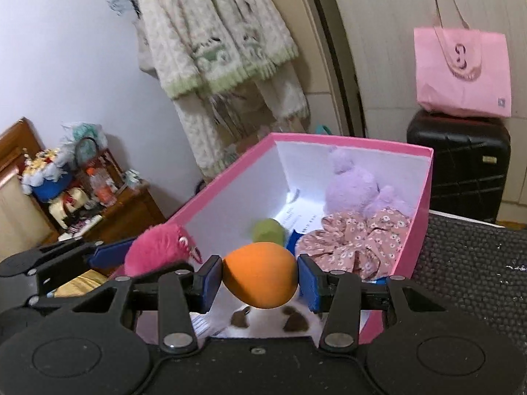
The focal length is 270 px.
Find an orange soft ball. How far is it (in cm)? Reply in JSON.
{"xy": [259, 276], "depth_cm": 13.0}
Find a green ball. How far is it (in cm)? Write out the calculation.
Location: (267, 232)
Endpoints: (252, 228), (286, 234)
Size in pixels = sqrt((286 - 252)^2 + (234 - 228)^2) = 35 px
Actual size: about 4.2 cm
Depth = focal length * actual size / size in pixels = 270 * 4.2 / 35 = 32.4 cm
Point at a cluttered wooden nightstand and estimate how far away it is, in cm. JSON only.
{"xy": [116, 209], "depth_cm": 97.7}
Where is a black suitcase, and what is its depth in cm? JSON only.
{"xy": [459, 162], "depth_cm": 63.3}
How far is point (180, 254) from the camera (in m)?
0.170
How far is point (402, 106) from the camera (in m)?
0.848
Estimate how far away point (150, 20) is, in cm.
69.2
